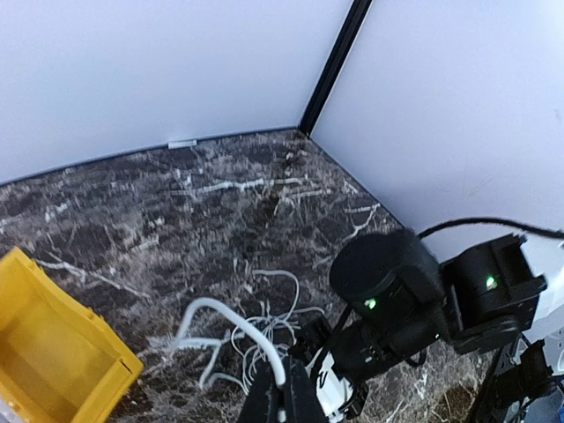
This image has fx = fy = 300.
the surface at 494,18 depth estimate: 398 millimetres
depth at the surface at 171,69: 473 millimetres
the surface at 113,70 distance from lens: 404 millimetres
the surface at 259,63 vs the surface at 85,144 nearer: the surface at 85,144
